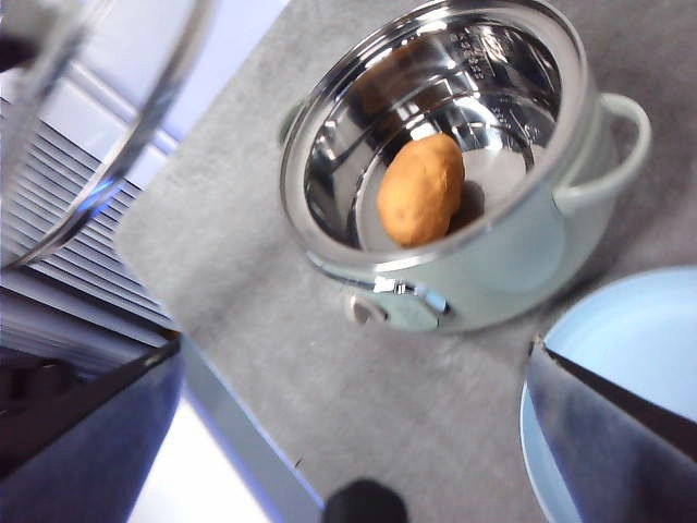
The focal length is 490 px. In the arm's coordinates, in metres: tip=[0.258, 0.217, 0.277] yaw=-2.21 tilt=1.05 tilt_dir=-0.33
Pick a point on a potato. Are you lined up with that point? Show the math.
Potato: at (422, 189)
Going straight down, the gripper lands at: (537, 501)
Error right in the image ≈ -0.026 m
Error up in the image ≈ 0.200 m
Image right, in the arm's axes = (cos(yaw), sin(yaw)) = (cos(-2.21), sin(-2.21)) = (-0.597, -0.803)
Image up, in the arm's axes = (-sin(yaw), cos(yaw)) = (0.803, -0.597)
Move = error right * image right + error up * image up = -0.026 * (-0.597, -0.803) + 0.200 * (0.803, -0.597) = (0.176, -0.099) m
Goal = tip + move = (0.258, 0.217) + (0.176, -0.099) = (0.434, 0.118) m
Length of the move = sqrt(0.176^2 + (-0.099)^2) = 0.202 m
Lined up (within 0.02 m)? 0.202 >= 0.02, so no
